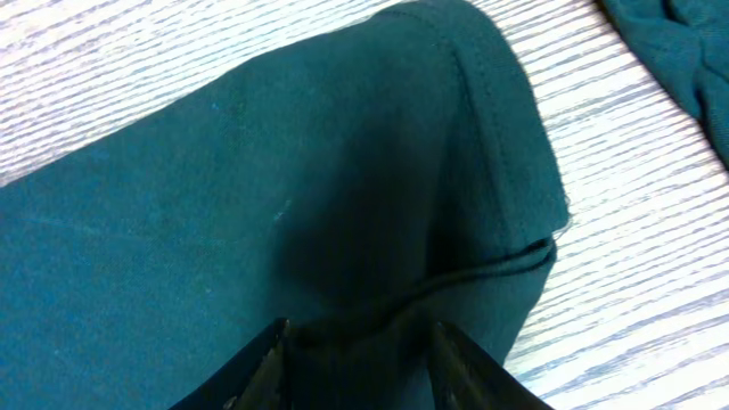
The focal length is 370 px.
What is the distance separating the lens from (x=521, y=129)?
99 mm

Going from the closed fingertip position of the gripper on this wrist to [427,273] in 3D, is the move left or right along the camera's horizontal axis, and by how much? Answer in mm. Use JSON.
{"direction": "right", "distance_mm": 21}

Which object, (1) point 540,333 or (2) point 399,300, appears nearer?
(2) point 399,300

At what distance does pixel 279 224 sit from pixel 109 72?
0.297 ft

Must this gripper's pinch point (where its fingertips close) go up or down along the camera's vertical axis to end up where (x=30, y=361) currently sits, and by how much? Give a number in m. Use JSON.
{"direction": "down", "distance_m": 0.023}

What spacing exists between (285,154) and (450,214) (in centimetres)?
5.5

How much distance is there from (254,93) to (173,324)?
0.09 metres

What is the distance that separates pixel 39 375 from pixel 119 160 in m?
0.09

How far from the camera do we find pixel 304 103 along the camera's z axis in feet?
0.38

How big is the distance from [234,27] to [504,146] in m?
0.11

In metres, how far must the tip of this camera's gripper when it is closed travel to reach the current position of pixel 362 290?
0.03

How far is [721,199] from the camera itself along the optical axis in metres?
0.14

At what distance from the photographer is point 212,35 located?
5.47 inches

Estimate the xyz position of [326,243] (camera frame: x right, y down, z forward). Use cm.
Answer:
(-1.2, 1.3, 12.4)

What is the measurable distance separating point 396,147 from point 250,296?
0.235ft

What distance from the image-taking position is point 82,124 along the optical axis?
0.14 metres

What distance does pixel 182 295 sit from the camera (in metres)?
0.13

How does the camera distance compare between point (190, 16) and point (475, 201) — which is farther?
point (190, 16)

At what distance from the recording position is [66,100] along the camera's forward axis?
0.459 ft

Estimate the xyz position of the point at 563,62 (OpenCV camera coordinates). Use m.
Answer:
(0.076, -0.053, 0.137)

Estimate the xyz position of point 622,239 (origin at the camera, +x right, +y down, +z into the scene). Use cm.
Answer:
(9.8, 1.3, 13.7)

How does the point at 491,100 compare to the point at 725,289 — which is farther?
the point at 725,289

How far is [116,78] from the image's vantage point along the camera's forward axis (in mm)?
139

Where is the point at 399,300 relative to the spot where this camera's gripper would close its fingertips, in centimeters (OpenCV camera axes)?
(1.2, -0.4, 2.3)

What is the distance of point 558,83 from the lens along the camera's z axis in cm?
13.7
